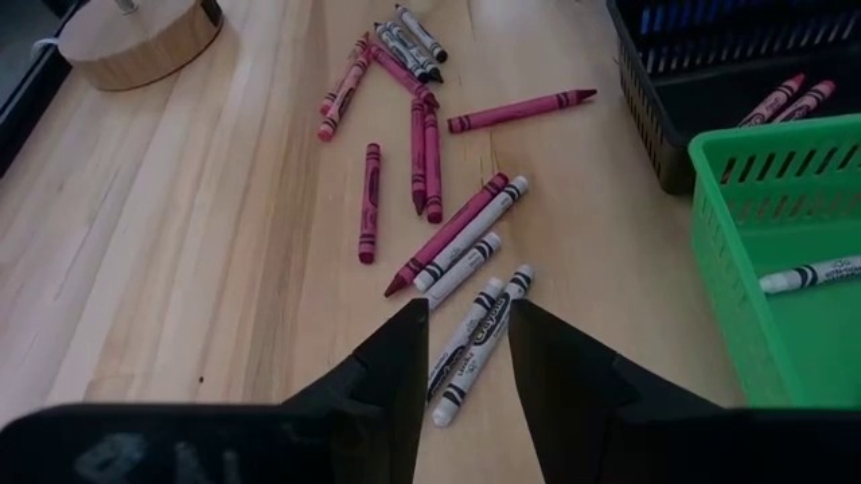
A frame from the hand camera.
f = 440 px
> hey, could you tell me where the white crayon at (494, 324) is compared to the gripper's fingertips? i'd like x, y, z in metres, with the camera's axes being x right, y down, z forward.
(0.017, 0.017, 0.087)
